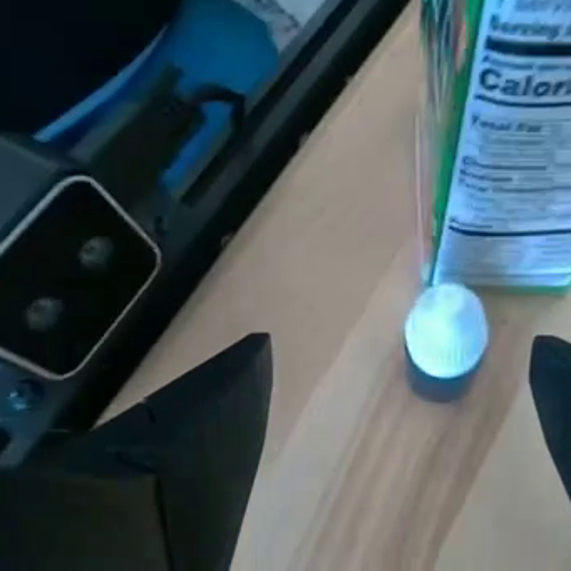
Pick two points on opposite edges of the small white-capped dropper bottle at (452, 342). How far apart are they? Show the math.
Physical span ≈ 1.9 cm
Edge pixels: (404, 342), (488, 342)
Apparent span = 488 - 404 = 84 px
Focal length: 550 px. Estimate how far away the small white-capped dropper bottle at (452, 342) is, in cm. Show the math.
Distance from the camera = focal length * physical span / apparent span = 550 * 1.9 / 84 = 12.4 cm
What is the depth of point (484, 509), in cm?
13.3
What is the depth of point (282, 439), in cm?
14.6
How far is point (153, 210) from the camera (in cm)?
15.8
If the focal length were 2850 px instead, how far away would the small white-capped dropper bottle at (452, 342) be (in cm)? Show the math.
Distance from the camera = focal length * physical span / apparent span = 2850 * 1.9 / 84 = 64.5 cm
